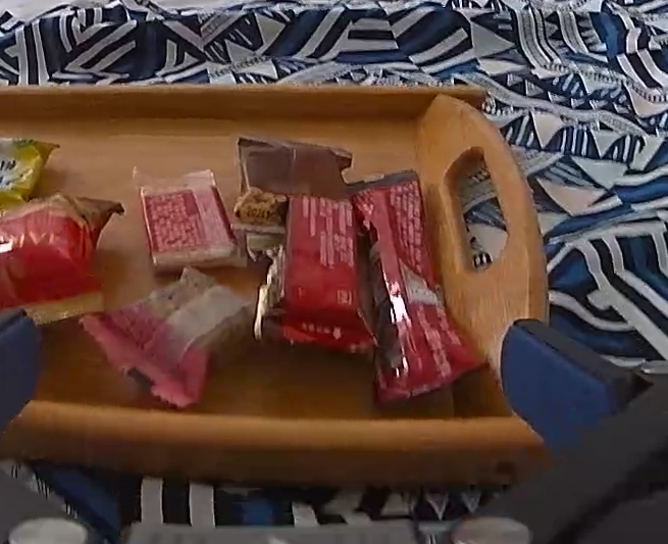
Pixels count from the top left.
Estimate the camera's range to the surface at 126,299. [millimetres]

291 mm.

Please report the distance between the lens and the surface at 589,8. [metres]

0.567 m.

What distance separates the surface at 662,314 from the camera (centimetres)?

28.0 cm.

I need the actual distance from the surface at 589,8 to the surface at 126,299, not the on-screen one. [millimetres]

457 mm.

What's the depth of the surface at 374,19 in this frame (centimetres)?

51.2 cm.

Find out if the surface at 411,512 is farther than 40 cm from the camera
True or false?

False.

